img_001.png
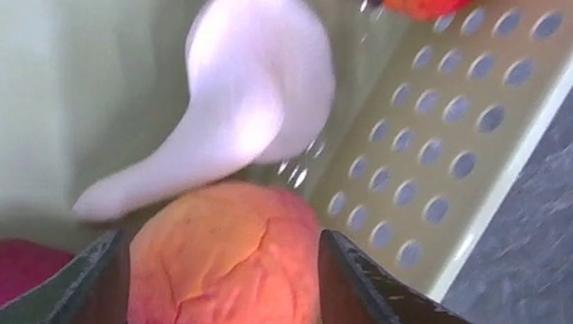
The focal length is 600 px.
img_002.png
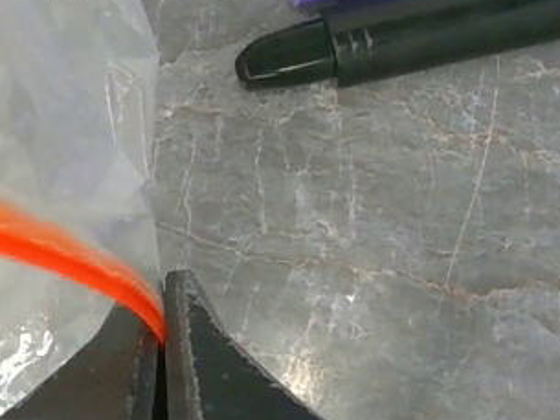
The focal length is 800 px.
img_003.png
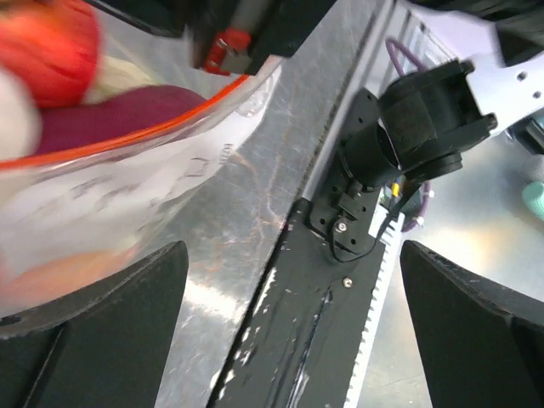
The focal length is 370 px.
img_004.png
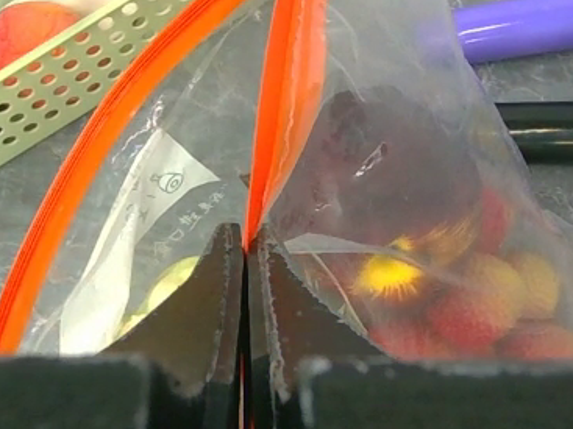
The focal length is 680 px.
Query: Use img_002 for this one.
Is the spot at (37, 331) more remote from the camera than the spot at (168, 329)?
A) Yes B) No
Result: A
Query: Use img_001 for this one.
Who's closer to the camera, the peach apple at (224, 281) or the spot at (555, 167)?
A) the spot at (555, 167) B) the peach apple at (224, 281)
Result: B
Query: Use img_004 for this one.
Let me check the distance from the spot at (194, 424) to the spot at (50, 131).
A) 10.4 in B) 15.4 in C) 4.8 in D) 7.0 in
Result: B
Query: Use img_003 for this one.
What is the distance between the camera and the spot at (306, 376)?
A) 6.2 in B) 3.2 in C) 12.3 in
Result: C
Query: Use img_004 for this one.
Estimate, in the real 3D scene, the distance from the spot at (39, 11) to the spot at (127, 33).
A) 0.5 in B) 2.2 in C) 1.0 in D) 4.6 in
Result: B
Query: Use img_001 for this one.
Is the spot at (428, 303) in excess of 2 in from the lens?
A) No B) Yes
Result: B
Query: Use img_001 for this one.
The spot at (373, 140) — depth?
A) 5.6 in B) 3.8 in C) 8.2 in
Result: C
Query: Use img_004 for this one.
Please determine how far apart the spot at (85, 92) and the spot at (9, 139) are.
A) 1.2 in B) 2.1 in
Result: B
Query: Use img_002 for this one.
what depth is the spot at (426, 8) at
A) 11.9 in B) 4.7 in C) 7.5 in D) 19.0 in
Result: A
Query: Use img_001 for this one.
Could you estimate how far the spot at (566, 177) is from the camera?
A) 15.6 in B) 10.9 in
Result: B
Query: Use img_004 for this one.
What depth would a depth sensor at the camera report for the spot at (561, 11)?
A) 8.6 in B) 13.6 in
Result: B
